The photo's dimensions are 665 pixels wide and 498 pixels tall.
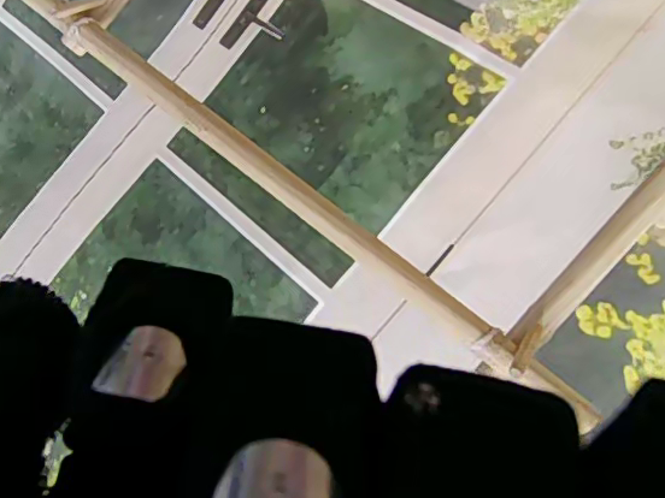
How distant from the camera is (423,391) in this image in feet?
0.321

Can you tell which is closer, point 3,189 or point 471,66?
point 471,66

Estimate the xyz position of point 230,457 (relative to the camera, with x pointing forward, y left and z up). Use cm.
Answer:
(8.6, 1.4, -2.8)

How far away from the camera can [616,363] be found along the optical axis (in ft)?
1.577

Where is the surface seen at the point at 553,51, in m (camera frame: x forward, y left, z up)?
(0.528, -0.157, 0.145)

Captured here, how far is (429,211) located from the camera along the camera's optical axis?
522 mm

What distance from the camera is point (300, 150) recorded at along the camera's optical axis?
0.565 metres

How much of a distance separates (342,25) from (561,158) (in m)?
0.212

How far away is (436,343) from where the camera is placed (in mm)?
503

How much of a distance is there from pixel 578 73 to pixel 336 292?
0.234 meters

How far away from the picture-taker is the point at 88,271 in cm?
59.6

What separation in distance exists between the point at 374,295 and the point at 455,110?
15.5cm

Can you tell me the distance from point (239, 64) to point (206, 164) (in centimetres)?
9.9

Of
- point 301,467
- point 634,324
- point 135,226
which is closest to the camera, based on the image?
point 301,467

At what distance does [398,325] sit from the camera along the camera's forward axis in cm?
51.0

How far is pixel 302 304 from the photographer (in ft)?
1.733

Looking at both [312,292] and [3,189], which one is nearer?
[312,292]

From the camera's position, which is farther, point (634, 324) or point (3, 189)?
point (3, 189)

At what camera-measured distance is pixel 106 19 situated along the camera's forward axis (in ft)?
1.210

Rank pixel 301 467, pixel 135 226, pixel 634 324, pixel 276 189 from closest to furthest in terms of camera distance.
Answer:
pixel 301 467 → pixel 276 189 → pixel 634 324 → pixel 135 226

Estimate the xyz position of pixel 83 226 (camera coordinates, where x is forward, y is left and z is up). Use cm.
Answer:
(61.4, 24.3, 2.3)

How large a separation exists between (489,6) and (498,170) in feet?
0.439

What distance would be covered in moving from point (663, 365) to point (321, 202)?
0.907ft
